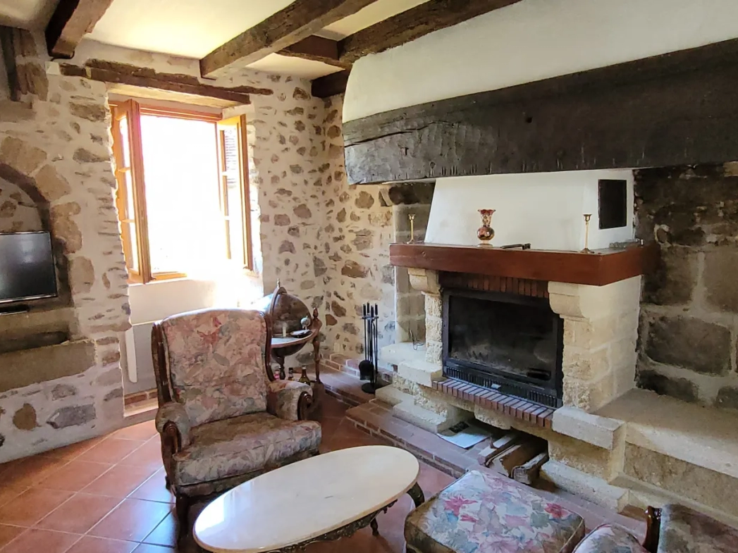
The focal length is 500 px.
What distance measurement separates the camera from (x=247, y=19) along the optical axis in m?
2.89

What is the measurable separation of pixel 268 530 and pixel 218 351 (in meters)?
1.24

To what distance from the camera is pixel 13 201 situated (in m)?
3.30

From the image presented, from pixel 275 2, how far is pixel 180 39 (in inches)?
38.3

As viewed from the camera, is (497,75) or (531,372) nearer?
(497,75)

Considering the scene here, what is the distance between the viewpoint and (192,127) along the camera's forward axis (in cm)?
443

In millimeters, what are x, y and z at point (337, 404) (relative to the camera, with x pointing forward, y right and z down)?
(3881, -247, 990)

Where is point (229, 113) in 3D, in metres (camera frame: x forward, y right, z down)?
(4.32, -1.21, -1.42)

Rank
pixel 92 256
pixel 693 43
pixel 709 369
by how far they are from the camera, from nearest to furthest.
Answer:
pixel 693 43, pixel 709 369, pixel 92 256

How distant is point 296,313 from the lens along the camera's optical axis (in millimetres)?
3813

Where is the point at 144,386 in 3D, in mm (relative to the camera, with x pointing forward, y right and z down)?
(4069, -1832, 898)

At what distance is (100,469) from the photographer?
9.72 ft

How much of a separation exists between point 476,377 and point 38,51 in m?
3.40

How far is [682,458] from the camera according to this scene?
2.35 m

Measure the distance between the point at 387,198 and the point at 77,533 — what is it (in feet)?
9.06

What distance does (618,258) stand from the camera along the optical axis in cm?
249

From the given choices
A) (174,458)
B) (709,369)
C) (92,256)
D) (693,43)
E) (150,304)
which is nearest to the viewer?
(693,43)

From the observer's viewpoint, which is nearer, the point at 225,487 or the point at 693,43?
the point at 693,43

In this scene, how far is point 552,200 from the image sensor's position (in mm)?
2665

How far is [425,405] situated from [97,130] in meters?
2.88

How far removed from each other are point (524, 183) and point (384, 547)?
78.4 inches

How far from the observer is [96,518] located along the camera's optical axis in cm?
247

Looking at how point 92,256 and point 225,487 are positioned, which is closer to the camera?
point 225,487
